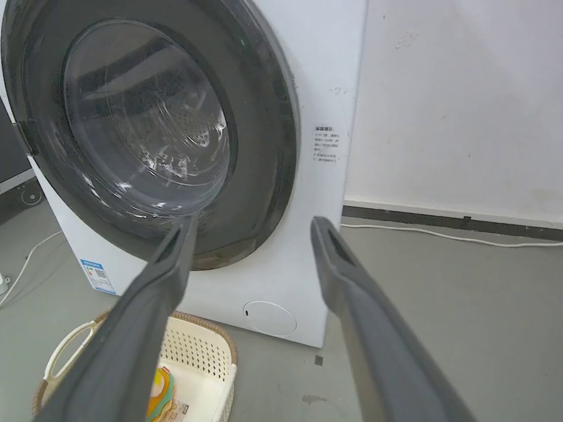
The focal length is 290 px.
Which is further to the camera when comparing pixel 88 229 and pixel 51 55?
pixel 88 229

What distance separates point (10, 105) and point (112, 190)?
20.8 centimetres

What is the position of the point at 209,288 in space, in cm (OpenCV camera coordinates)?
(-15.0, 16.1, 58.8)

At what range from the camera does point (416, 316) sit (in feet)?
2.37

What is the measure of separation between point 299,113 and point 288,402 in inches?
20.71

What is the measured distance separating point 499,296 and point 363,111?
597mm

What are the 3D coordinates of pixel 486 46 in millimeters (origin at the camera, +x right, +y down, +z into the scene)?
(487, -392, 719)

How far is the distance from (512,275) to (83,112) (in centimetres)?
108.8

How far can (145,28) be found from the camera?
0.34 meters

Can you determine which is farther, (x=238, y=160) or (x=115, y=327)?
(x=238, y=160)

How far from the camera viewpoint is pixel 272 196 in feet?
1.23

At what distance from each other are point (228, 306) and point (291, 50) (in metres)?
0.50

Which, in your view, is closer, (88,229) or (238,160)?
(238,160)

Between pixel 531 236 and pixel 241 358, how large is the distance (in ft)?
3.08

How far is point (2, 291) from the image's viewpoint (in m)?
0.74

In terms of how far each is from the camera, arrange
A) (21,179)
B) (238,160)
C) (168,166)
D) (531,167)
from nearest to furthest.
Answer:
(238,160) → (168,166) → (531,167) → (21,179)

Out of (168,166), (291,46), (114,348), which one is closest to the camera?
(114,348)

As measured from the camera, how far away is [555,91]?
2.429 ft

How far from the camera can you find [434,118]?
32.62 inches

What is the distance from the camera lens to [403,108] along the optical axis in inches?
32.75

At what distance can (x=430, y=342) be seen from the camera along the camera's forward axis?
659 mm

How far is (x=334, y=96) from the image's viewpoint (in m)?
0.34

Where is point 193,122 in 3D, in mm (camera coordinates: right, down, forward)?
(-141, -142, 445)
